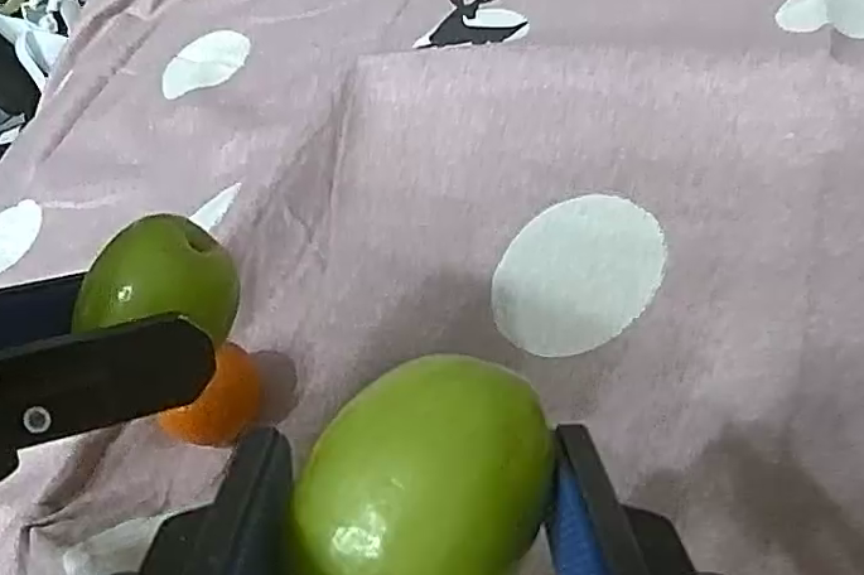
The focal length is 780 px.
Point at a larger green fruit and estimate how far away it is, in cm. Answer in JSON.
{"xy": [421, 491], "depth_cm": 9.6}
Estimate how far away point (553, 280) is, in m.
0.290
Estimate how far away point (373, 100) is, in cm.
38.3
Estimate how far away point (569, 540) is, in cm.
9.8
